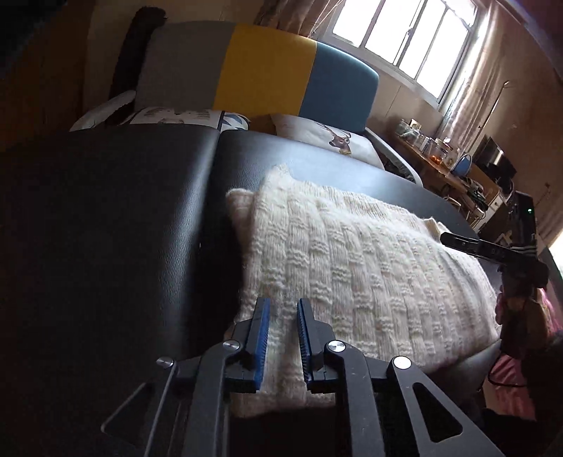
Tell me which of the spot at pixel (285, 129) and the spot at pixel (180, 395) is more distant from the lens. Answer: the spot at pixel (285, 129)
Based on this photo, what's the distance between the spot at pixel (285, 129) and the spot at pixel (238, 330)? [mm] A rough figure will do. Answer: 821 millimeters
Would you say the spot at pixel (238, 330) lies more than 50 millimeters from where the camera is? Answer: yes
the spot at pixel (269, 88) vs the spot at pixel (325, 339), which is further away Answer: the spot at pixel (269, 88)
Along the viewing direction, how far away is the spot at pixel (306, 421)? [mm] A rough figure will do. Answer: 117 millimeters
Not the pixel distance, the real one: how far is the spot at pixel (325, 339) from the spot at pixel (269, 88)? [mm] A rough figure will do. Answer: 960 millimeters
